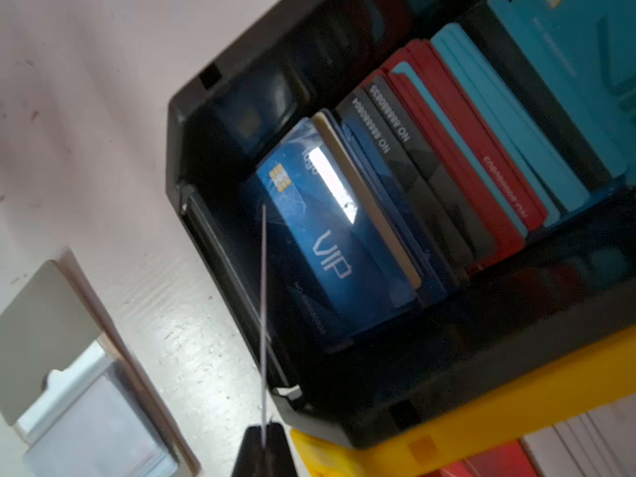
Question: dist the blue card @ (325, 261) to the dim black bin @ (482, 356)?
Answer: 7.7 centimetres

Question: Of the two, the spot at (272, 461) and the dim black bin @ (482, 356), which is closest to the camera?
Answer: the spot at (272, 461)

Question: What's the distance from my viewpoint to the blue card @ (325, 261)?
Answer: 16.0 centimetres

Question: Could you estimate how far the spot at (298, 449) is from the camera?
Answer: 14.3 centimetres

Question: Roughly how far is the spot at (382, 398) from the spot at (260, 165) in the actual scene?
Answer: 11.3 centimetres

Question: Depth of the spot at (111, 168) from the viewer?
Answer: 20.1 centimetres

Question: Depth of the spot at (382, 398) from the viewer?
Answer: 10.2 centimetres

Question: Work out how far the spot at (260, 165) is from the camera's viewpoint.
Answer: 16.8 centimetres

